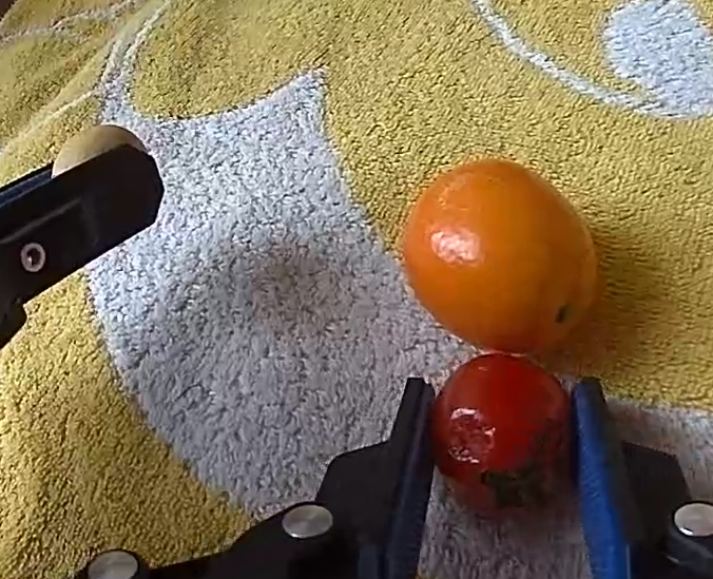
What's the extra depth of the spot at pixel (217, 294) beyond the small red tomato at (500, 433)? ~65 mm
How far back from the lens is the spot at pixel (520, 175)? ~124 mm
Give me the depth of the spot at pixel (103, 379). ~167 mm
